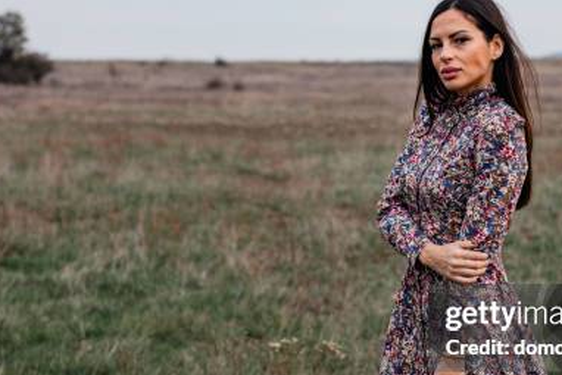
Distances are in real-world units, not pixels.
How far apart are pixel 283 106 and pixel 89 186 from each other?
2084cm

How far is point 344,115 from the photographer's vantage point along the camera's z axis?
29.3 meters

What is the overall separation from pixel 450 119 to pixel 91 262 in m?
6.29

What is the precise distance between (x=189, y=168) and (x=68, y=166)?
2.06m

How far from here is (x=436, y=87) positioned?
280 centimetres

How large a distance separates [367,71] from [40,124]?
182 feet

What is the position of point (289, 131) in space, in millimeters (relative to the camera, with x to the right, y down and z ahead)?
(227, -1513, 23369)

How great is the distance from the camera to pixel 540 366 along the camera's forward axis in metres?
2.57

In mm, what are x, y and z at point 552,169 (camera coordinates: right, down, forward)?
(5161, -344, 15996)

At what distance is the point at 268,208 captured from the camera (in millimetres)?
11986

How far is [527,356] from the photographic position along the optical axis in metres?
2.55

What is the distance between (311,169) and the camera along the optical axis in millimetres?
15756

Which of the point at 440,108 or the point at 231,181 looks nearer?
the point at 440,108

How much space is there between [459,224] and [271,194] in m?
10.4

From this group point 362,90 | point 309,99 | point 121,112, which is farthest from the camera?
point 362,90

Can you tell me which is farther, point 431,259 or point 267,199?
point 267,199

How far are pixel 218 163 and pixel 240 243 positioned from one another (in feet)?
22.8

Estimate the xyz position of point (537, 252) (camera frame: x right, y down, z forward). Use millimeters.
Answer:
(2867, 720, 9369)

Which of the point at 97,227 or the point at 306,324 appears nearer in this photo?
the point at 306,324

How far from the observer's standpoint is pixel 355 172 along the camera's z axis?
1545 cm

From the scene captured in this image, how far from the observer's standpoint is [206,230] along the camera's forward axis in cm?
1017

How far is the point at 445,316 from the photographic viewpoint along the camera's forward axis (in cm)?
249

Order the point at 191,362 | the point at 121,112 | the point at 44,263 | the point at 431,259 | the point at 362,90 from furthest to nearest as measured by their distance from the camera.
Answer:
1. the point at 362,90
2. the point at 121,112
3. the point at 44,263
4. the point at 191,362
5. the point at 431,259
